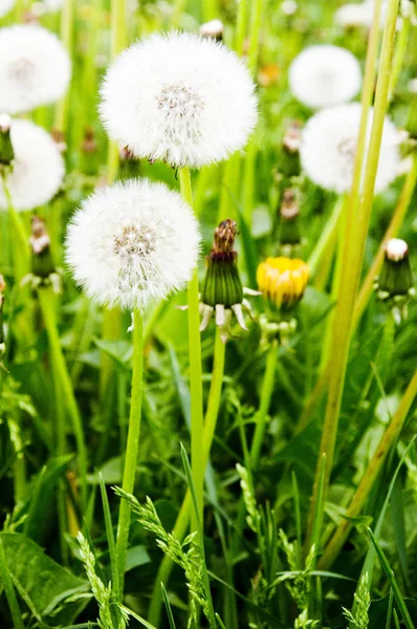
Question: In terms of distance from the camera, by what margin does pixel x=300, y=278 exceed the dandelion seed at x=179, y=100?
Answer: 8.6cm

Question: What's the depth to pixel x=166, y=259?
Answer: 29.0cm

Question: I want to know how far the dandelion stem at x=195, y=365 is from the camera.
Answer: 31.0cm

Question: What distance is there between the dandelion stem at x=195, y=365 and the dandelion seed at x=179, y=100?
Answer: 7.6cm

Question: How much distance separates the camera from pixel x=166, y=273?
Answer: 28.9cm

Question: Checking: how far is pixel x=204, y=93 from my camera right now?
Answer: 29.1cm

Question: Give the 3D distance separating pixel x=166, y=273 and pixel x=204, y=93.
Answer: 5.0cm

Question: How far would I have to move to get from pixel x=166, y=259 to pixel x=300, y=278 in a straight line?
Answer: 9.5cm

